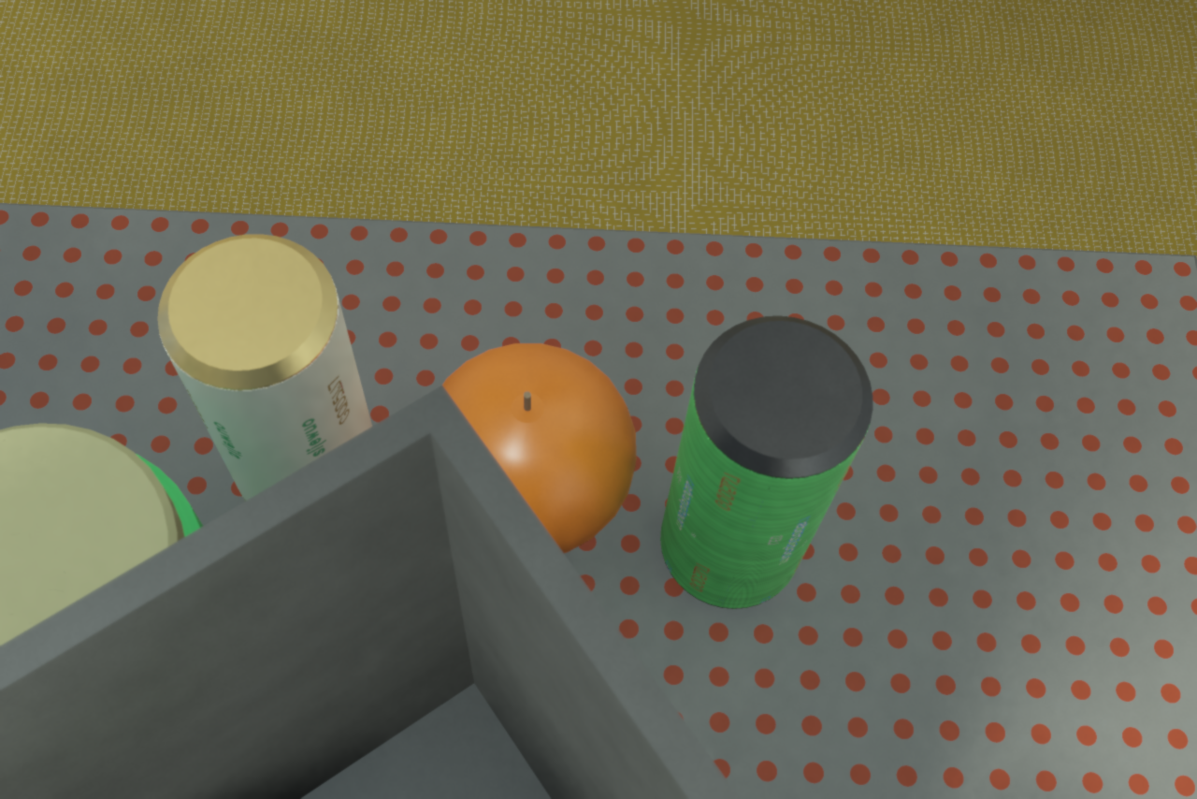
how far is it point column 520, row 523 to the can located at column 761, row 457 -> roughly 12.1cm
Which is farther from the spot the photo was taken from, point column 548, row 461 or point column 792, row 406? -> Probably point column 548, row 461.
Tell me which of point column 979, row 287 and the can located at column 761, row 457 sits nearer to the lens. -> It looks like the can located at column 761, row 457 is nearer.
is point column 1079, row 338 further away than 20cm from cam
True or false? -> true
